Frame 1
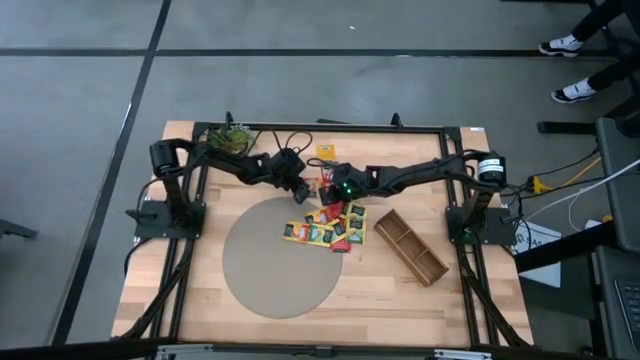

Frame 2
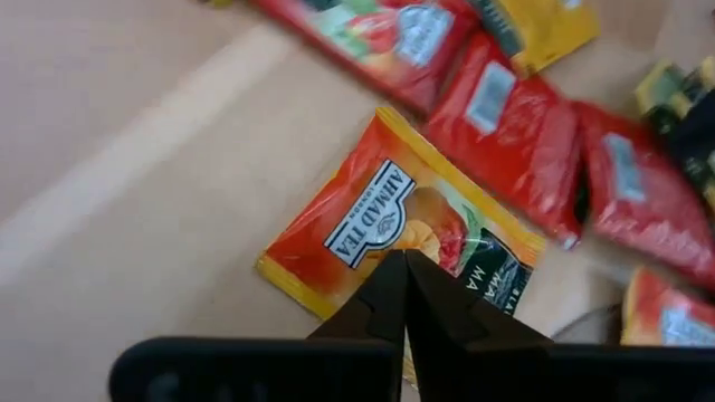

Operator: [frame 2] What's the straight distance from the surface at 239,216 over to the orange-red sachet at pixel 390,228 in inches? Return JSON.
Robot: {"value_in": 1.8}
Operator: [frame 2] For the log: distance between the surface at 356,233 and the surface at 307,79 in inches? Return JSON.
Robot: {"value_in": 2.1}
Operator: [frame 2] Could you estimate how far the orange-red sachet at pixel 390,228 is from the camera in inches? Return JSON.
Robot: {"value_in": 4.4}
